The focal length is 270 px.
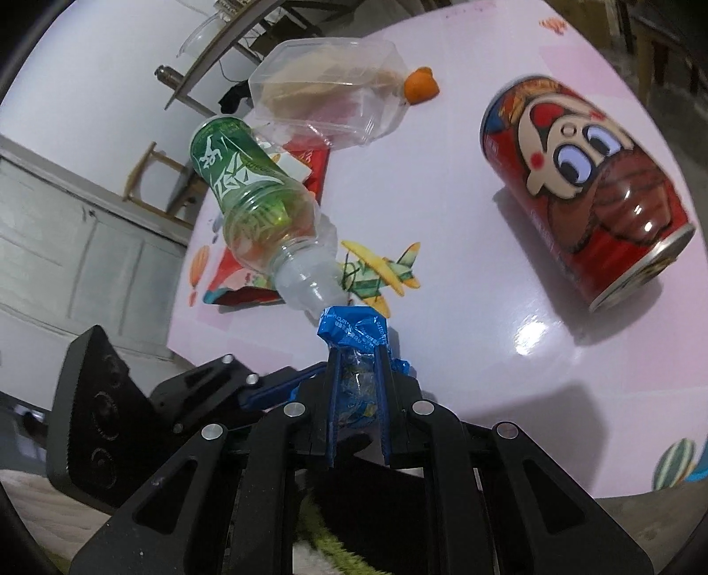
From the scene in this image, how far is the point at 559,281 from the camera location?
96 millimetres

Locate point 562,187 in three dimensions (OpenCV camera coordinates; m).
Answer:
(0.060, -0.031, 0.061)

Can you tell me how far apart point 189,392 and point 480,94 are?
281mm

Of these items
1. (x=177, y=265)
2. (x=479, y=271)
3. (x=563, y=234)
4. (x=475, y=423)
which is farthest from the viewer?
(x=177, y=265)

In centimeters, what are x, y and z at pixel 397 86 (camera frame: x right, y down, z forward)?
(3.1, -17.8, 18.6)

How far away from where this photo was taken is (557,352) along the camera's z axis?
0.293 ft

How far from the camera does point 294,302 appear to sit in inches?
5.79

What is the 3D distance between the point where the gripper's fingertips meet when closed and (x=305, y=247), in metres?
0.072

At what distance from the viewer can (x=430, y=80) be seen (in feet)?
0.552

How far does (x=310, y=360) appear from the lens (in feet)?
0.526

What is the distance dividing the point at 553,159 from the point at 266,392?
0.517 feet

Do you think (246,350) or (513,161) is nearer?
(513,161)

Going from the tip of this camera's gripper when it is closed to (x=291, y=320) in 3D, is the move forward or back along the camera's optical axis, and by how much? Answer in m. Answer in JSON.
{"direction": "forward", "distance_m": 0.051}

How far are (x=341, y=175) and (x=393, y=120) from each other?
0.065m

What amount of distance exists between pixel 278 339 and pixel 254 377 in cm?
5.0

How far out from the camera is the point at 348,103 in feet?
0.644

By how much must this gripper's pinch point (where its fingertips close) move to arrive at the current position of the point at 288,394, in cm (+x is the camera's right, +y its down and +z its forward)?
(-3.9, 1.8, 0.2)

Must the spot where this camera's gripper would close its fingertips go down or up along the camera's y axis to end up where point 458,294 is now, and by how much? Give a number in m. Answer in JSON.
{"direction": "up", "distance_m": 0.035}

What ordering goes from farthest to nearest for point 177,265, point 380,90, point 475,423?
point 177,265, point 380,90, point 475,423

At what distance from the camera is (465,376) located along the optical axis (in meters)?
0.109

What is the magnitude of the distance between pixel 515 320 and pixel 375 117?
0.203 metres

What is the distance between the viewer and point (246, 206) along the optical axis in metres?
0.145

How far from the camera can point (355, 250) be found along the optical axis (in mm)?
168

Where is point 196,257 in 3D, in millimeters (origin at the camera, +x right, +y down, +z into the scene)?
(-239, -48, 340)

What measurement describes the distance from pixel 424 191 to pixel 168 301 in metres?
1.894

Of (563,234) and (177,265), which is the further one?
(177,265)

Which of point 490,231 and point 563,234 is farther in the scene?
point 490,231
